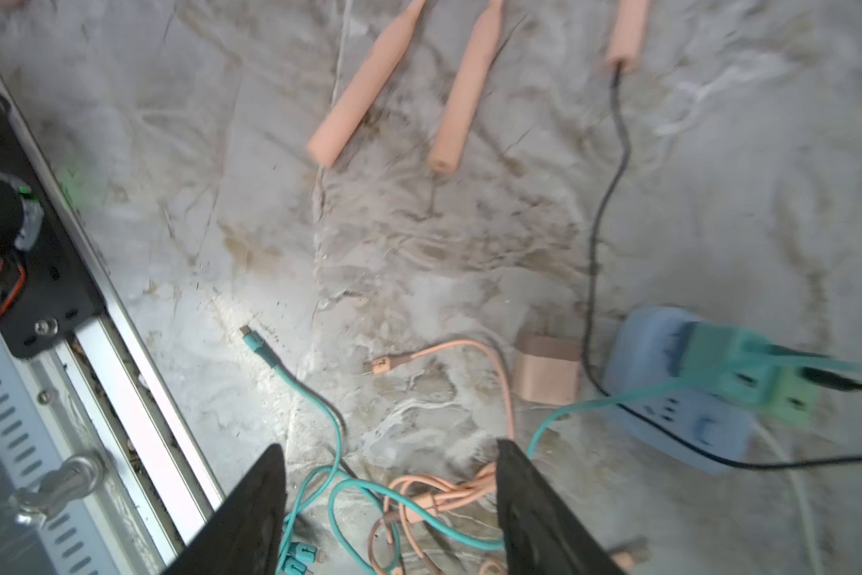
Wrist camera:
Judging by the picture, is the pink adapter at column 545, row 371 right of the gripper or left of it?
right

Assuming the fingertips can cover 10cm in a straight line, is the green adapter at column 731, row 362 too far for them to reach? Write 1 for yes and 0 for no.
1

